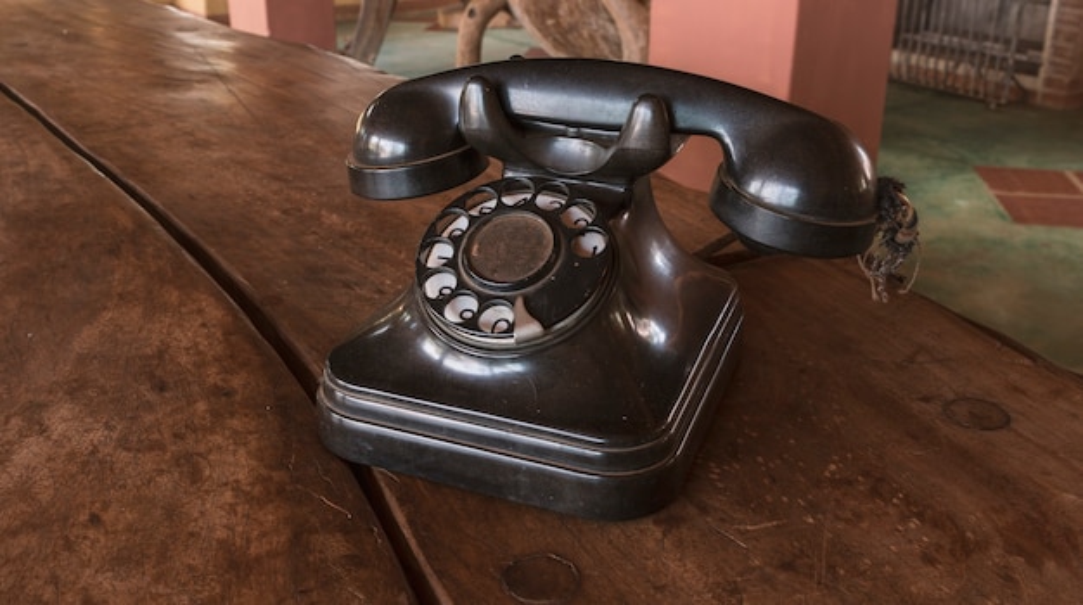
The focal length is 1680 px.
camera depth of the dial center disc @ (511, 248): 0.693m
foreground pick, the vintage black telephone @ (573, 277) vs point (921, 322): The vintage black telephone @ (573, 277)
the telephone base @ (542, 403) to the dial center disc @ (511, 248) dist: 0.075m
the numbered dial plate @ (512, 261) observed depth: 0.687m
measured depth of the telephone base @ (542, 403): 0.652m
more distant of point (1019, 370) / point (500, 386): Point (1019, 370)
